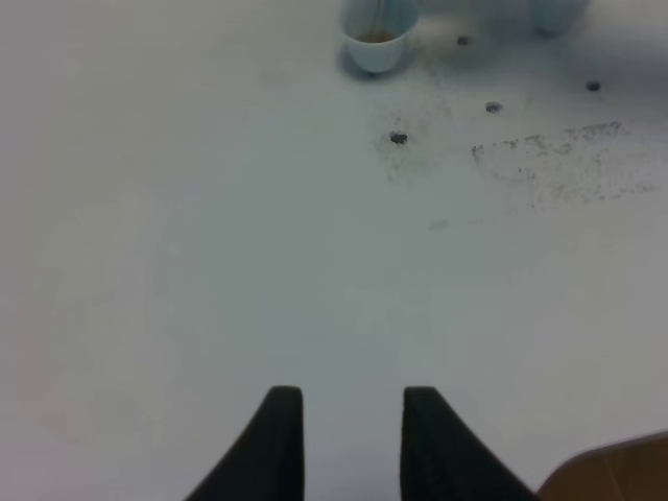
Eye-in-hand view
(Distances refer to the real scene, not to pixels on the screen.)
[request] How far apart, point to point, are pixel 140,285 and pixel 335,227?
[reply] 115 millimetres
[request] What is the distance between the camera and the teacup @ 374,43? Don't guess: give n/a if it isn't shown.
[reply] 433 millimetres
[request] Estimate the camera's range to pixel 406,258.
[reply] 355 millimetres
